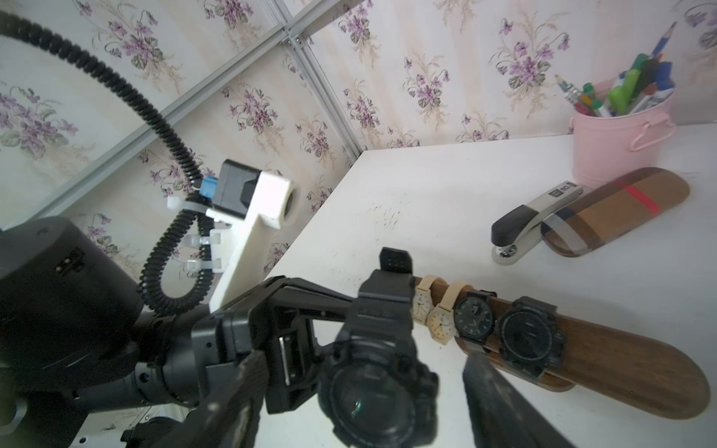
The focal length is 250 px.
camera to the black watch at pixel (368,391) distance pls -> 102 millimetres
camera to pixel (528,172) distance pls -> 463 millimetres
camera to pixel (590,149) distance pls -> 349 millimetres
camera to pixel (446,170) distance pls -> 583 millimetres
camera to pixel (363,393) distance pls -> 103 millimetres
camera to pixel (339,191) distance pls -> 770 millimetres
